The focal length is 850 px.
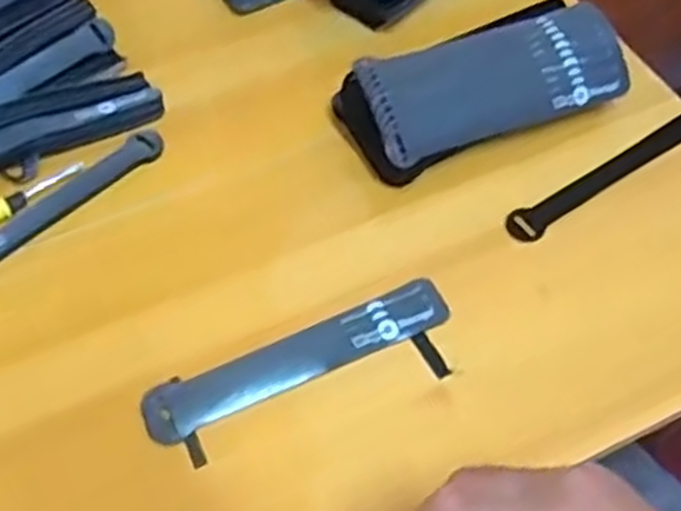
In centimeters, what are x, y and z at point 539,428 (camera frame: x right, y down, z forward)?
(12.2, 10.6, 52.3)

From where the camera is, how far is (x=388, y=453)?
1.665 feet

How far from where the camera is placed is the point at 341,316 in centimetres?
55.8

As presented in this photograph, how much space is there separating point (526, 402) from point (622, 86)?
25.7cm

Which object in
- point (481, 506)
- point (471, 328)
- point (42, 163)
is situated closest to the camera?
point (481, 506)

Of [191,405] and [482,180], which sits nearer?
[191,405]

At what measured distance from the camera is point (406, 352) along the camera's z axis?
1.766ft

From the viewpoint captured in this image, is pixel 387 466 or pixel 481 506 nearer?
pixel 481 506

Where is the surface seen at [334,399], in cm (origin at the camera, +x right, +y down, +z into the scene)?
(-0.3, 8.9, 52.3)

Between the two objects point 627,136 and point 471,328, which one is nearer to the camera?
point 471,328

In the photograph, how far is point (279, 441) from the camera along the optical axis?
510 millimetres

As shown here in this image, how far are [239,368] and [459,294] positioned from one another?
15.2 centimetres

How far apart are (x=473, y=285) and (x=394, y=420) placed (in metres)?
0.111

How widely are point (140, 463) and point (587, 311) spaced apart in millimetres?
308

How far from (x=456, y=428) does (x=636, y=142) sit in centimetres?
28.9

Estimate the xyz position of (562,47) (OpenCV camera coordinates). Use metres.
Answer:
(0.164, -0.153, 0.631)

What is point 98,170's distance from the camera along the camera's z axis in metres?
0.621

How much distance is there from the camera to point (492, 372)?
535 millimetres

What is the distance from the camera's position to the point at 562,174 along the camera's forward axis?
0.658m

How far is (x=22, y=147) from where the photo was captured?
2.001 ft

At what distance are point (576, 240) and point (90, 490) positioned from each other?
35.3cm

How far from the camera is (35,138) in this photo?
2.019 feet

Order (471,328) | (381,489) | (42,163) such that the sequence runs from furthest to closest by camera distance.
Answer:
1. (42,163)
2. (471,328)
3. (381,489)
